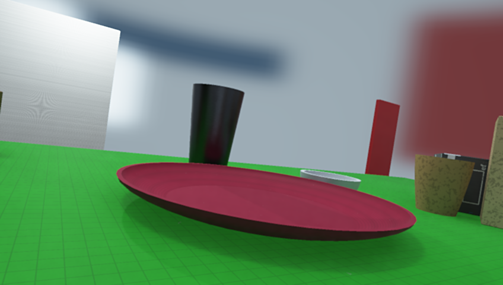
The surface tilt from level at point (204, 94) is 85 deg.
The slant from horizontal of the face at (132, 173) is 37 deg.
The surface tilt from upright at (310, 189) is 66 deg.
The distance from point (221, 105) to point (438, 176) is 27 cm.
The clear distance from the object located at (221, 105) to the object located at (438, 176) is 23 cm.
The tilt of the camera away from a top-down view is 89 deg.
